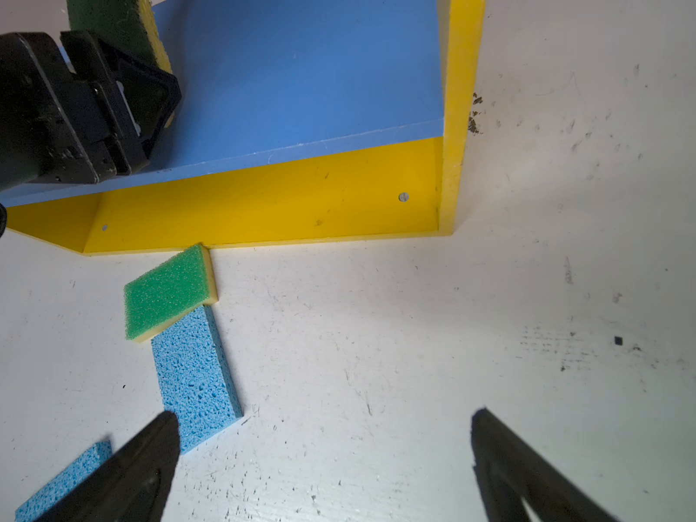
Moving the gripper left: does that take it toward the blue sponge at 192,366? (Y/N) Y
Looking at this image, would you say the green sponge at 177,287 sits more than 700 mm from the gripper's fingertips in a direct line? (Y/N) N
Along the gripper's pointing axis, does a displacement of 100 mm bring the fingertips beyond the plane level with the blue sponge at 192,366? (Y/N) N
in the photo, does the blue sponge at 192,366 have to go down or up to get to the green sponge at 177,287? up
